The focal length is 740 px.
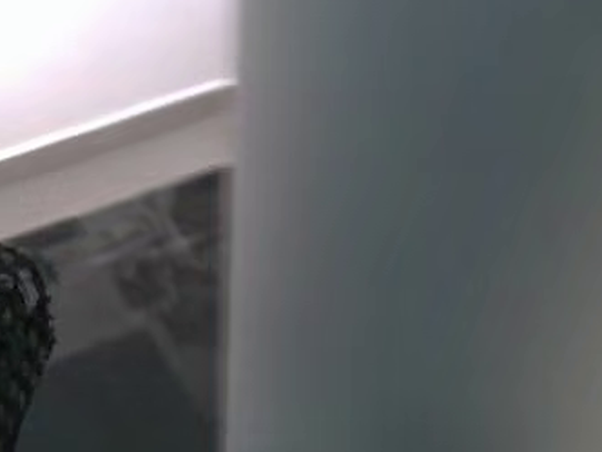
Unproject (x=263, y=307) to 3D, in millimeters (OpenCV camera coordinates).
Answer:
(-3, 7, 65)

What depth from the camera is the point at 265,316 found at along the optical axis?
66mm

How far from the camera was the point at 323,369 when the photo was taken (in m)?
0.07

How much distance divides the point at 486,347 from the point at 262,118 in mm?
25

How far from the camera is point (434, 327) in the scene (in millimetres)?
60

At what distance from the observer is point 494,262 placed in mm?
57

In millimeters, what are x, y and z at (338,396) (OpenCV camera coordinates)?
(3, 15, 65)

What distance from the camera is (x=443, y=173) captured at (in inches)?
2.14

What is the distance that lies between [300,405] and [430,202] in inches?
0.95

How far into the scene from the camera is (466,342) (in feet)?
0.20

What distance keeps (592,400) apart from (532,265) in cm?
1.5

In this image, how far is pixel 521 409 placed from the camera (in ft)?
0.21

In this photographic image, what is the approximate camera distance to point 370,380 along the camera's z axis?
2.50 inches

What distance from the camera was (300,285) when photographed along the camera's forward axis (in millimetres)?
62

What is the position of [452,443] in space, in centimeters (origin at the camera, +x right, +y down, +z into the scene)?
(1.3, 1.9, 6.5)
